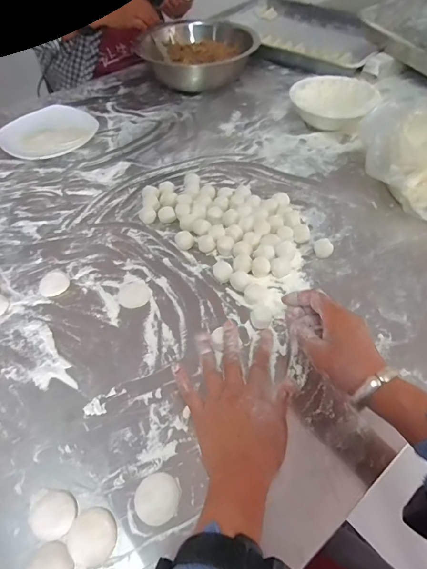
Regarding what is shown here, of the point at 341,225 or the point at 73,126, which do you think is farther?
the point at 73,126

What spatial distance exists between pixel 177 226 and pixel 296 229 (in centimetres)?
18.2

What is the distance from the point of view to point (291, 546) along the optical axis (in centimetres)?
32.5

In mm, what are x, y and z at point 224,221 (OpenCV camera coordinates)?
(17, -96, 579)

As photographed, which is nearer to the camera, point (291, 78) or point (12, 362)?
point (12, 362)

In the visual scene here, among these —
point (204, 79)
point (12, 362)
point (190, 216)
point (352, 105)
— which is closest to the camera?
point (12, 362)

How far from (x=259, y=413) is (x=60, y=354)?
24.8 centimetres

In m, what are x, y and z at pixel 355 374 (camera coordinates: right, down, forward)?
(0.129, 0.082, 0.343)

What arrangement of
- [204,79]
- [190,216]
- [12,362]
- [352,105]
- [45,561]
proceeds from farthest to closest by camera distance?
1. [204,79]
2. [352,105]
3. [190,216]
4. [12,362]
5. [45,561]

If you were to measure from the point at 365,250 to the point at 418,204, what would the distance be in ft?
0.406

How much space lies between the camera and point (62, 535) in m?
0.335

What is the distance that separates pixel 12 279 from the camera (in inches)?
20.85

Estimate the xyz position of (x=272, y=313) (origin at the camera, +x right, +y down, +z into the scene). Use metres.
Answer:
(0.075, 0.037, 0.483)

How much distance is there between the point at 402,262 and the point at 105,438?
45.4cm

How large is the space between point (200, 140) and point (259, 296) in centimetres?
38.9

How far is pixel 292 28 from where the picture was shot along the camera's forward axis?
1130 mm

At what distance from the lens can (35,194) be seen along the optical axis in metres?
0.648

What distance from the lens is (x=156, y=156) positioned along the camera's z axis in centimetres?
70.6

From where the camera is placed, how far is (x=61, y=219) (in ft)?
1.996

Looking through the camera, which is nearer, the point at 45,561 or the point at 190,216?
the point at 45,561

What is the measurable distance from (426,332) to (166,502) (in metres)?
0.357

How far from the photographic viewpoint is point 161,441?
390 millimetres

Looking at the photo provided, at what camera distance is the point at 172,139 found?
0.736m
